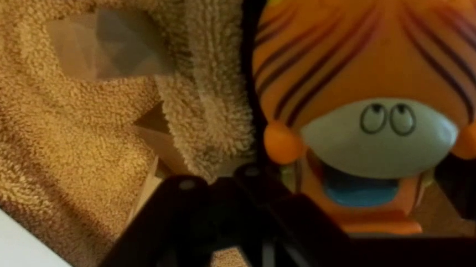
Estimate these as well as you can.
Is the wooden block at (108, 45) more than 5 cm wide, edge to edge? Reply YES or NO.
NO
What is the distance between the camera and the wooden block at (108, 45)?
14.4 cm
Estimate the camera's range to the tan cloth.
18.8 cm
